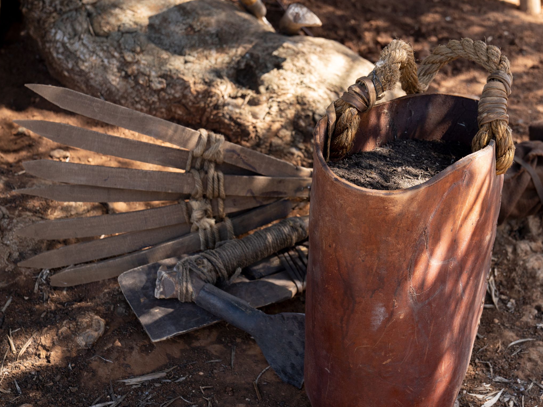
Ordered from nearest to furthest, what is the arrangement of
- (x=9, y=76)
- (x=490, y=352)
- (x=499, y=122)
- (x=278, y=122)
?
(x=499, y=122) → (x=490, y=352) → (x=278, y=122) → (x=9, y=76)

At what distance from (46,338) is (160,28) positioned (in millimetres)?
1620

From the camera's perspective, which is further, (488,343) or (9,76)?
(9,76)

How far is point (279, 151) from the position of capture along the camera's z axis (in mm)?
2929

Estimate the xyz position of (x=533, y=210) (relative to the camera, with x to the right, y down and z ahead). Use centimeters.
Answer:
(116, 3, 278)

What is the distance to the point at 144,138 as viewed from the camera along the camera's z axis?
3326mm

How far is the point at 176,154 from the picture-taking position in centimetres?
259

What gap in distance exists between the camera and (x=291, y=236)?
8.54 ft

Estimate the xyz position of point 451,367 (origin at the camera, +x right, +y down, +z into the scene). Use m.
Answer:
(0.52, 0.47, 1.84)

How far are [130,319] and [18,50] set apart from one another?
2.05m

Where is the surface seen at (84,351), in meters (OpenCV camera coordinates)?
(-0.64, 0.52, 2.41)

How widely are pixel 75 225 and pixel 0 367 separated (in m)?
0.55

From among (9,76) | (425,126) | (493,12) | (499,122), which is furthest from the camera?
(493,12)

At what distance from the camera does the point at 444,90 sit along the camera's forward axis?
3.61 m

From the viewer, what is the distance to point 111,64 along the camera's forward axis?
10.9 feet

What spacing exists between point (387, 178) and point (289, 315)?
2.75ft

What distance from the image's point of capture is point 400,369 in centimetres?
177

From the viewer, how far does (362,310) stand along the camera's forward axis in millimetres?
1696

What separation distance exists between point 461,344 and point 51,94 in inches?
64.4

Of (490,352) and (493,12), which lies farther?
(493,12)

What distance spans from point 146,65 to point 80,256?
1.09 metres

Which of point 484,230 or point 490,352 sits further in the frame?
point 490,352

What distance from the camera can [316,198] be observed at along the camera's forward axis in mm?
1708
